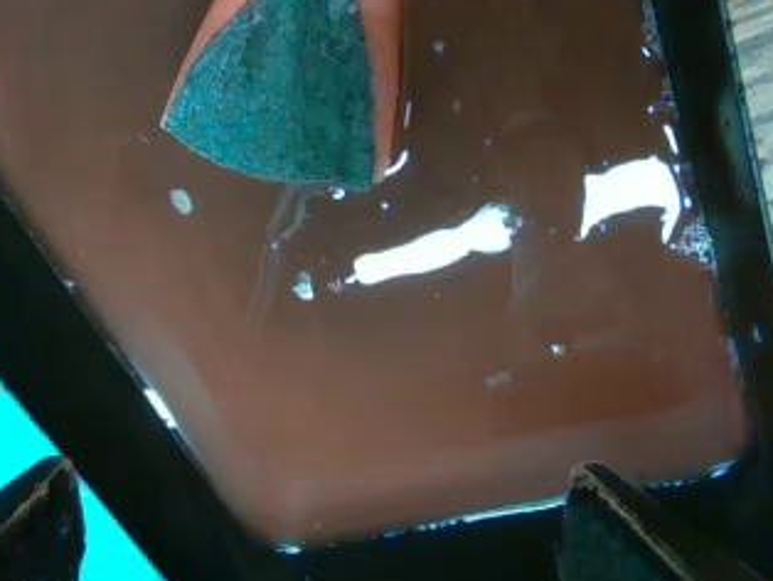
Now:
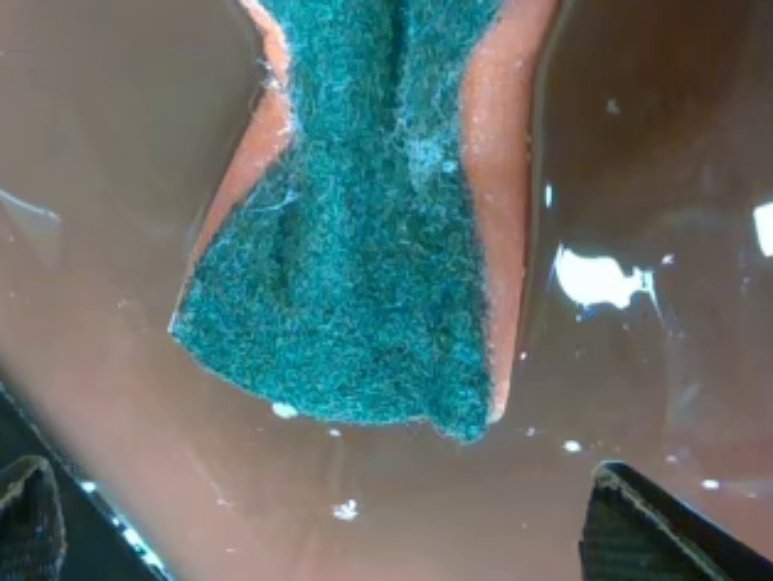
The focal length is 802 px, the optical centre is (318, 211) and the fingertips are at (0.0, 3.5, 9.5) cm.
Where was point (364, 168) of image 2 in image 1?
out of view
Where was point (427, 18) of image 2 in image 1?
out of view
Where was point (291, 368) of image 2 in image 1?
[250, 140]
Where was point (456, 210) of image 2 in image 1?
[356, 38]
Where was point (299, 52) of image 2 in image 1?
out of view
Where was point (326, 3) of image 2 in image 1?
out of view
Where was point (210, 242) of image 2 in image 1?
[197, 58]
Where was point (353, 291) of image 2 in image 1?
[293, 83]
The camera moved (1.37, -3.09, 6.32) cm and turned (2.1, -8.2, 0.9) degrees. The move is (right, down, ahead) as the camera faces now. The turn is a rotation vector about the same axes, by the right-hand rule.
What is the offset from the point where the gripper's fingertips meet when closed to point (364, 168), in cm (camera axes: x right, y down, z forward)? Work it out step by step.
Match in image 1: out of view, so can't triangulate
Depth: about 9.5 cm
Right of the camera = (x - centre x) * depth / focal length = (364 - 318) * 9.5 / 802 = 0.5 cm
Down from the camera = (y - centre y) * depth / focal length = (168 - 211) * 9.5 / 802 = -0.5 cm
From the fingertips = (right, down, depth) - fingertips = (0.5, -0.5, 9.5) - (0.0, 3.5, 9.5) = (0.5, -4.0, 0.0) cm
Between the fingers? no
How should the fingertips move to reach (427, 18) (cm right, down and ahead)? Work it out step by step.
Match in image 1: out of view, so can't triangulate
Depth: about 8.6 cm
Right of the camera = (x - centre x) * depth / focal length = (427 - 318) * 8.6 / 802 = 1.2 cm
Down from the camera = (y - centre y) * depth / focal length = (18 - 211) * 8.6 / 802 = -2.1 cm
From the fingertips = (right, down, depth) - fingertips = (1.2, -2.1, 8.6) - (0.0, 3.5, 9.5) = (1.2, -5.6, -0.9) cm
Between the fingers? no
